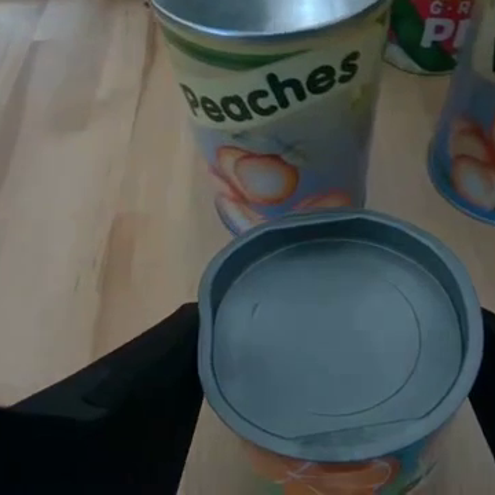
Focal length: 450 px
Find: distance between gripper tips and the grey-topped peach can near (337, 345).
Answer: It's 1.3 cm.
